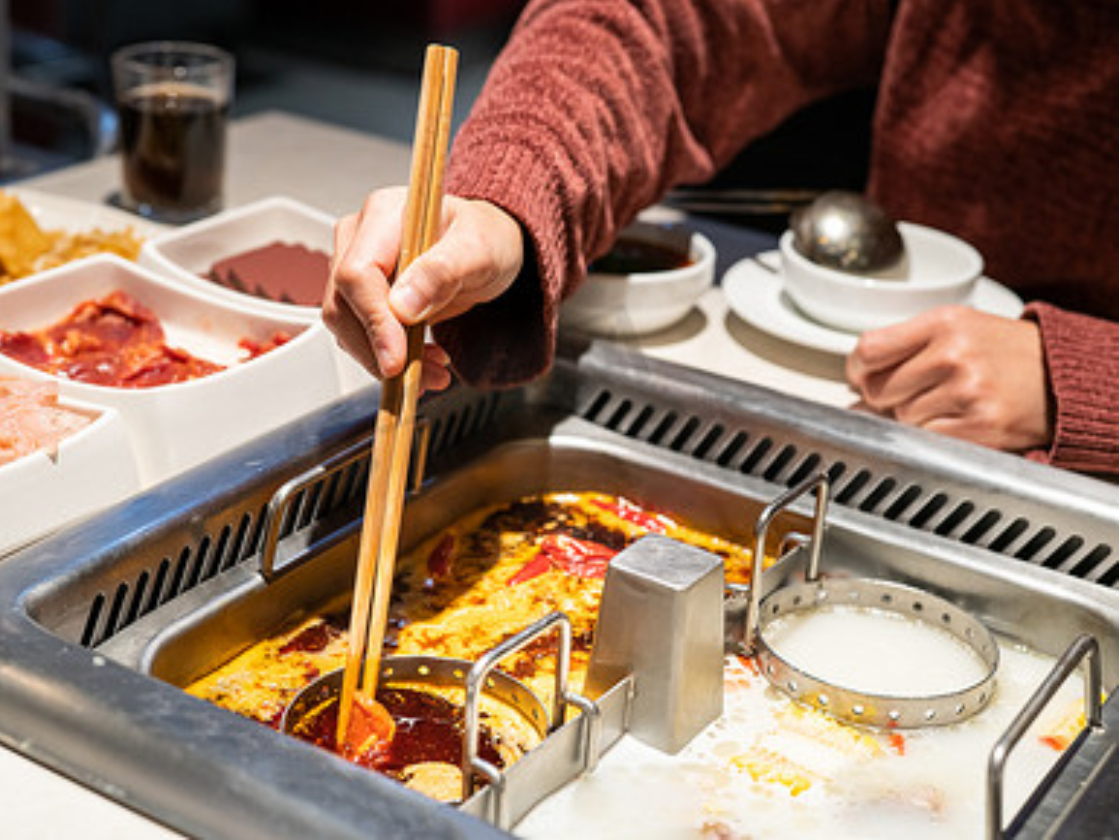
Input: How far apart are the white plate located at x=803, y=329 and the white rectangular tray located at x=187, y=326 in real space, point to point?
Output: 11.6 inches.
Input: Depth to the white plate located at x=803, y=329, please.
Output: 44.0 inches.
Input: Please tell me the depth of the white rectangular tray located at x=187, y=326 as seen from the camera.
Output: 41.2 inches.
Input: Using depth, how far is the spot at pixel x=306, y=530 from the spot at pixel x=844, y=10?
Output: 17.6 inches.
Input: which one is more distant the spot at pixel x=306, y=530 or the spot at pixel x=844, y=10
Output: The spot at pixel x=844, y=10.
